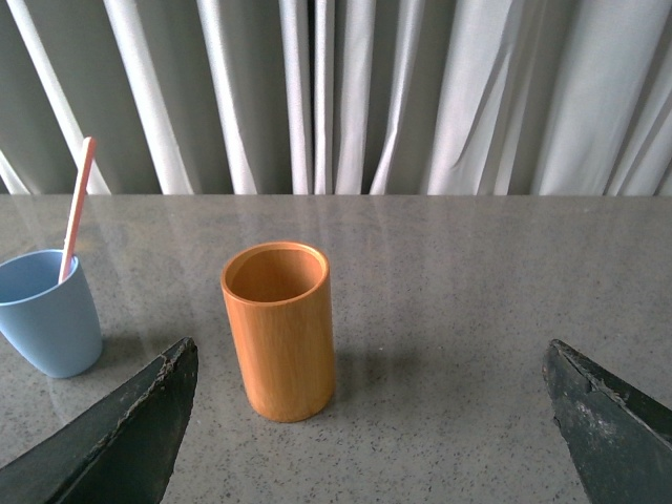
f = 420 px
What's the grasp width for the holder in centimetres? Answer in JSON. -> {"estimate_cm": 7.5}
What does the holder measure lengthwise in centimetres? Answer in JSON. -> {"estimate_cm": 14.8}
Can you estimate how far the holder at pixel (279,328) is from the blue cup at pixel (51,312) in centimetres? Answer in JSON. -> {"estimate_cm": 20.4}
How far into the scene is the blue cup, counting from the camera in centimetres? Answer in JSON. -> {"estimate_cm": 34.3}
Please report the distance between the lens and the holder. Use centimetres. Answer in JSON. -> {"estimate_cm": 28.9}
